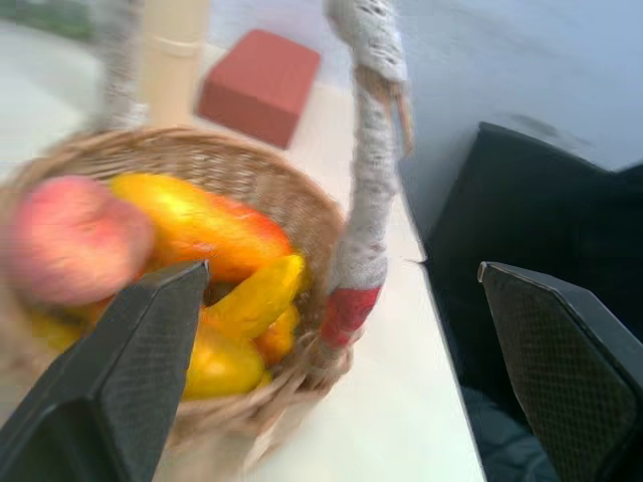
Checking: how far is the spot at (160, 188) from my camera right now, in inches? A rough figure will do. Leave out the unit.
9
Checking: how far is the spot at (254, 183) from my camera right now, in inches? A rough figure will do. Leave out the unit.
12
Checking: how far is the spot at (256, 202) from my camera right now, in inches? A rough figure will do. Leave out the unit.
12
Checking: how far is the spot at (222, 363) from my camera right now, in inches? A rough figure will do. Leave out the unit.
7
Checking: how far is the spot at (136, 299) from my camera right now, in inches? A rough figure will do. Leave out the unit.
3
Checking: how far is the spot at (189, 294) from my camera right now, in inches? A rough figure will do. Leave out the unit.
4
